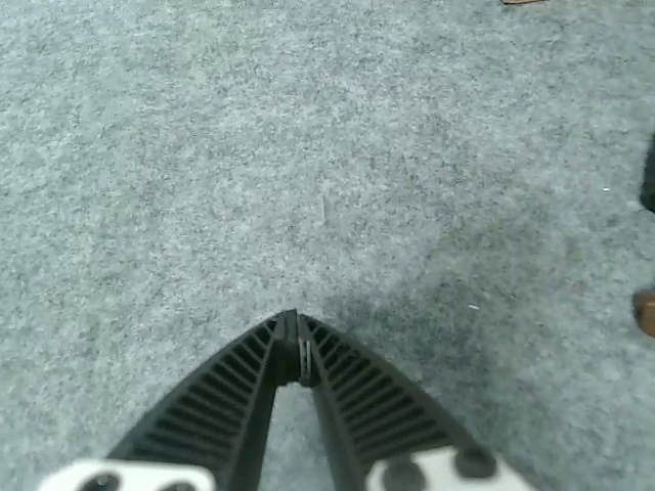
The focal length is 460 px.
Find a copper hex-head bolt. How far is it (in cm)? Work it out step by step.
Pixel: (645, 301)
Endpoints: (644, 292), (644, 331)
Size in pixels = 331 - 292 = 39 px
Real size: about 1.4 cm
Depth = focal length * real size / size in pixels = 460 * 1.4 / 39 = 16.5 cm
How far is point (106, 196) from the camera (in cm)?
21.0
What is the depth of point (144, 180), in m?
0.212
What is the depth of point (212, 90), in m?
0.233
